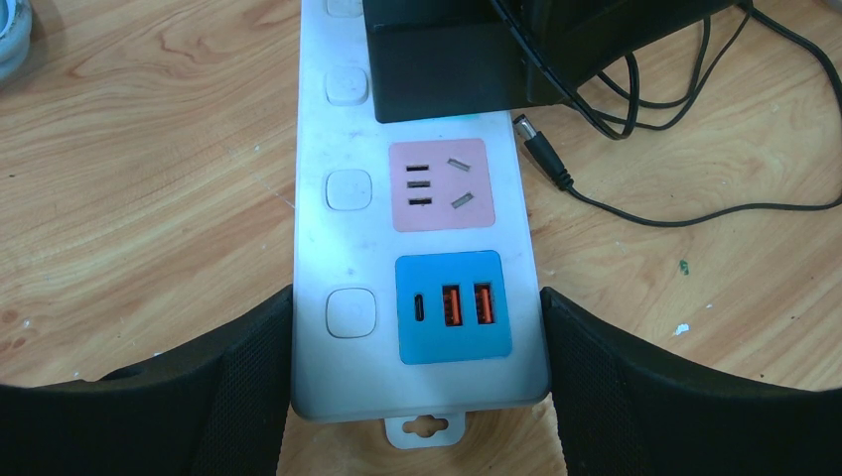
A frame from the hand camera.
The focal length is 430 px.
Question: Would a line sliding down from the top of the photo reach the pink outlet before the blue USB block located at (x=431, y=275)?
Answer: Yes

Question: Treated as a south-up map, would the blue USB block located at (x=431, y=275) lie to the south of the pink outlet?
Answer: No

